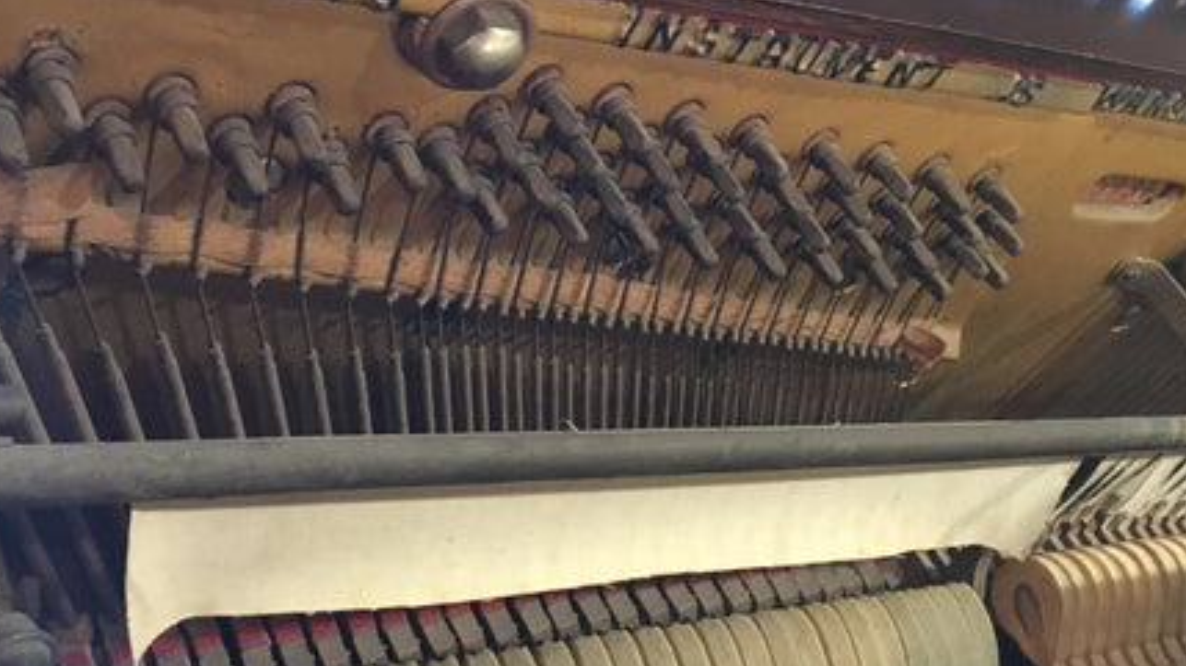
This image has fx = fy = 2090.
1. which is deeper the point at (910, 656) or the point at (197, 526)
the point at (910, 656)
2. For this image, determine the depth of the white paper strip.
71.1 centimeters
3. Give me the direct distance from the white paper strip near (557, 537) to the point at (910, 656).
18.5 centimeters
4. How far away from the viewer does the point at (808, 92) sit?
73.4 centimeters
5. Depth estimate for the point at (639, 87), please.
69.9 centimeters
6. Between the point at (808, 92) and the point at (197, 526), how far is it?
26.6 centimeters
